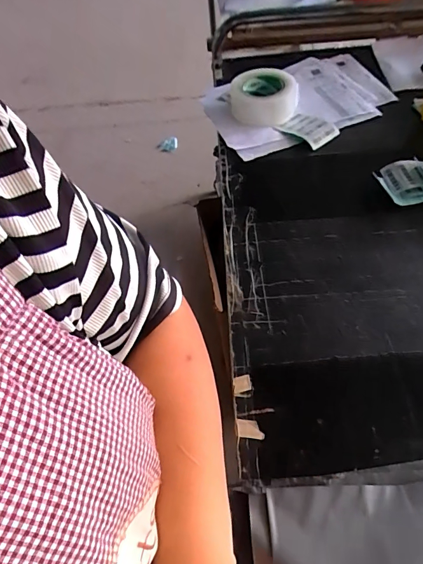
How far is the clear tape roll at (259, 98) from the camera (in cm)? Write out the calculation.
Opposite edges: (229, 99), (299, 98)
Physical size ≈ 12.8 cm
Apparent size = √((299 − 229)² + (99 − 98)²) = 70 px
Focal length ≈ 390 px
Distance = focal length × physical size / apparent size = 390 × 12.8 / 70 = 71.3 cm
